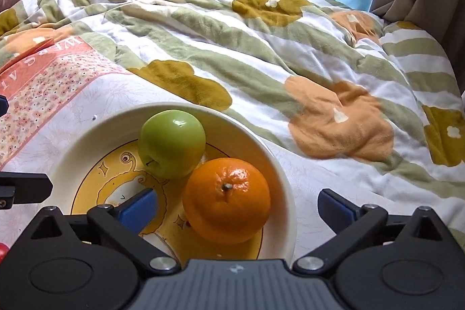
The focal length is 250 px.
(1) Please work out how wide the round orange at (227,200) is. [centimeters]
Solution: about 6 cm
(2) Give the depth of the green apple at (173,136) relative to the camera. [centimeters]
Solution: about 18 cm
